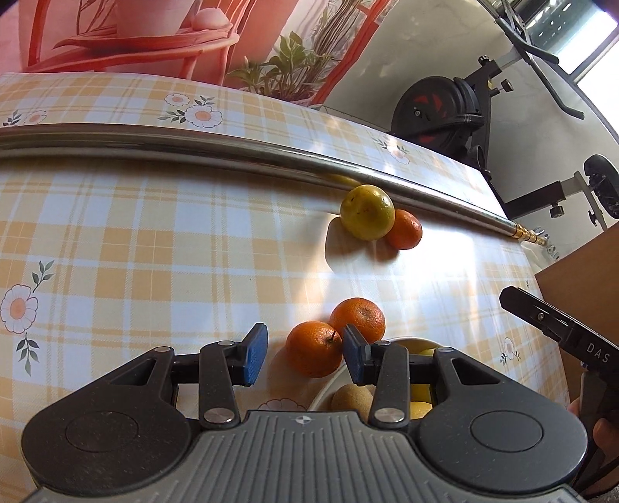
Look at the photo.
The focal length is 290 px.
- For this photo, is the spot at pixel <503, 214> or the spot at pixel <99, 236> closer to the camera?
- The spot at pixel <99, 236>
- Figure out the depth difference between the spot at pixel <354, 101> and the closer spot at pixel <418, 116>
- 185 mm
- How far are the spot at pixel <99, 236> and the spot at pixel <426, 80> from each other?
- 1420 mm
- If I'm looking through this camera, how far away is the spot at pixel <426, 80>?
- 1064 mm
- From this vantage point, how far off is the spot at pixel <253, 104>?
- 290 mm
